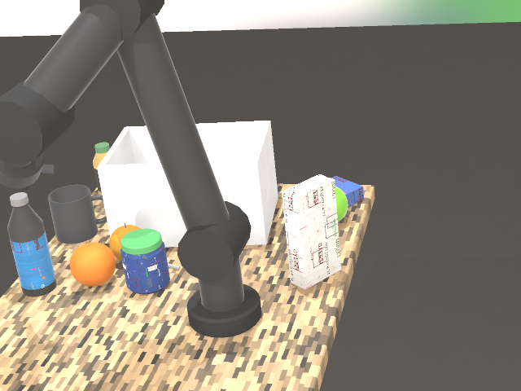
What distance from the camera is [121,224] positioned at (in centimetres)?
180.4

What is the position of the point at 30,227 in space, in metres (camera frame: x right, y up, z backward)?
(-0.397, -0.056, -1.642)

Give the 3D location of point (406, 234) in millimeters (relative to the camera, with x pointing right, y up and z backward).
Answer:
(567, -150, -3692)

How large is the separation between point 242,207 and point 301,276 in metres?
0.207

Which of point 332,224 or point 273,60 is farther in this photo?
point 273,60

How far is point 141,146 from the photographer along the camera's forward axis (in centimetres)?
193.6

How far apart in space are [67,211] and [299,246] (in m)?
0.502

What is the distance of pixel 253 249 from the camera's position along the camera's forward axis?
5.811 feet

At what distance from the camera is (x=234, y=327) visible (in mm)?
1511

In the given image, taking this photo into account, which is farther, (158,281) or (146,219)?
(146,219)

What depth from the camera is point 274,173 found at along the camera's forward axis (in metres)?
1.922

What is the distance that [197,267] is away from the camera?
1.479 metres

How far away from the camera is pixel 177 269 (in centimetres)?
172.6

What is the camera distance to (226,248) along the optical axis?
4.752 feet

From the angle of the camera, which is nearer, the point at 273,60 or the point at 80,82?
the point at 80,82

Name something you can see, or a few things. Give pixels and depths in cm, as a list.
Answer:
- bottle [30, 248]: 165.4 cm
- mug [74, 213]: 183.8 cm

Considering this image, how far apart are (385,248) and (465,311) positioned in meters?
0.513

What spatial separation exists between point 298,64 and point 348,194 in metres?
3.893
